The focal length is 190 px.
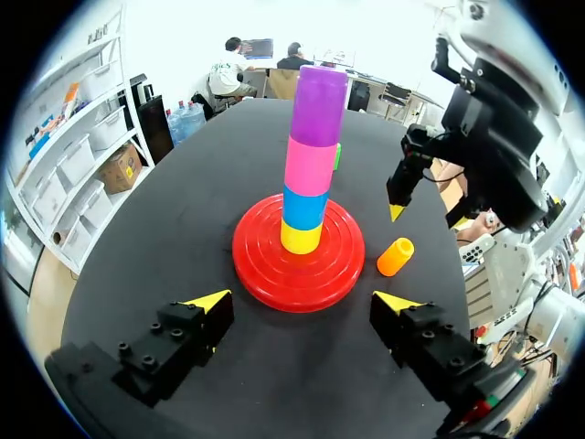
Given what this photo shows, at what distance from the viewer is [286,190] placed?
0.170 metres

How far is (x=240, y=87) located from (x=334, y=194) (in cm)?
223.3

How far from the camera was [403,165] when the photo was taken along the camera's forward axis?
150mm

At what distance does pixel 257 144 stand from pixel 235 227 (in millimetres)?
240

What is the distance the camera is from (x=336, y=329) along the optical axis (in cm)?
19.3

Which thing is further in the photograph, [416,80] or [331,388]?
[416,80]

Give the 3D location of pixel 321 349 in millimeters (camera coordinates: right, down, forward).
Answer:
(22, 138, 177)

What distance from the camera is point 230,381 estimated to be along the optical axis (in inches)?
5.59

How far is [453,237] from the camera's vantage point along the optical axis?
29.6 centimetres

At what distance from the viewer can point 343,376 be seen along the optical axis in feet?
0.514

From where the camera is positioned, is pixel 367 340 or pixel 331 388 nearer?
pixel 331 388

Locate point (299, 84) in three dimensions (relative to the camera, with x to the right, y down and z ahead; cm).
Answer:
(-0.1, -9.4, 10.6)

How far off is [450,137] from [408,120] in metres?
3.075

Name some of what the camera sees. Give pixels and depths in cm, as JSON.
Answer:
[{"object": "yellow cylinder", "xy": [302, 239], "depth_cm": 20.3}, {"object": "orange cylinder", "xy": [396, 257], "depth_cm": 21.1}, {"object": "purple cylinder", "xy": [318, 105], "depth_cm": 10.8}, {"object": "blue cylinder", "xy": [305, 207], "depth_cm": 17.0}, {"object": "pink cylinder", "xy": [311, 166], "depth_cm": 14.1}]

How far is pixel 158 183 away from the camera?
31.5cm

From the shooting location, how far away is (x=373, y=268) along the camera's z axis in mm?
246

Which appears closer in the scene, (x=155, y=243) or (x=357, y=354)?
(x=357, y=354)

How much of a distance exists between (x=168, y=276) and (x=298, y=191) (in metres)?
0.207
